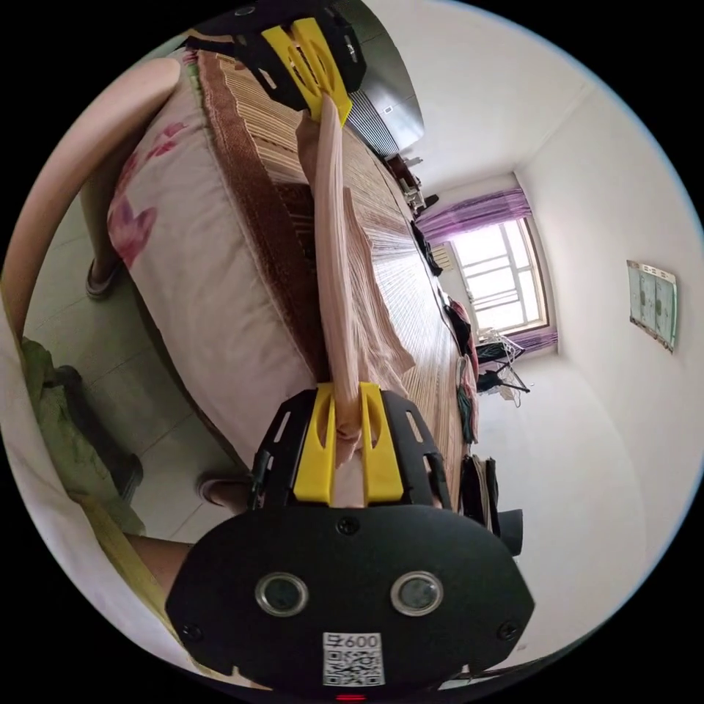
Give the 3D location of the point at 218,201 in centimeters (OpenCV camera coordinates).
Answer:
(-12.6, -14.9, 13.4)

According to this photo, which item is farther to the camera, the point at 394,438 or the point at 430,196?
the point at 430,196

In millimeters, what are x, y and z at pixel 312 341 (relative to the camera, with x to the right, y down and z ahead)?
(-41, -19, 202)

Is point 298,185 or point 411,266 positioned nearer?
point 298,185

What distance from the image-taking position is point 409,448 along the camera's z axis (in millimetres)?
74

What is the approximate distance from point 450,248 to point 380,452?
4249mm

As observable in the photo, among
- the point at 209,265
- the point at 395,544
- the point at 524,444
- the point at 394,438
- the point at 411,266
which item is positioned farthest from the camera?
the point at 524,444

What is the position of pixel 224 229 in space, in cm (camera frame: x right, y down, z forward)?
(-11.6, -11.7, 14.3)

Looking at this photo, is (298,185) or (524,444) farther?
(524,444)

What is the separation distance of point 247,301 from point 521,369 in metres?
4.702

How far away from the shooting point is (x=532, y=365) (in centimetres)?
324.5

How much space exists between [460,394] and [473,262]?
11.904ft

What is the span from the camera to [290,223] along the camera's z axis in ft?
0.669

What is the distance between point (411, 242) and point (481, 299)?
141.36 inches

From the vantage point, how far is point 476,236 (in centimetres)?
302.9

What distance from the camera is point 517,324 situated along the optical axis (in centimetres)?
349.8

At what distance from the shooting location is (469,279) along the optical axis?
3.476m

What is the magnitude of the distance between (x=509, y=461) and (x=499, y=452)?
0.226m

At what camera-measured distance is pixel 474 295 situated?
3580 mm

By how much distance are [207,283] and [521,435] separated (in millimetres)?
3742

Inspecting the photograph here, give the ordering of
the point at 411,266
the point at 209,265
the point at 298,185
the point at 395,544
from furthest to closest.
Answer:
the point at 411,266
the point at 298,185
the point at 209,265
the point at 395,544

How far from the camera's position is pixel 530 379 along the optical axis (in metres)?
3.036

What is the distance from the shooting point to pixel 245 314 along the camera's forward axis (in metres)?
0.165
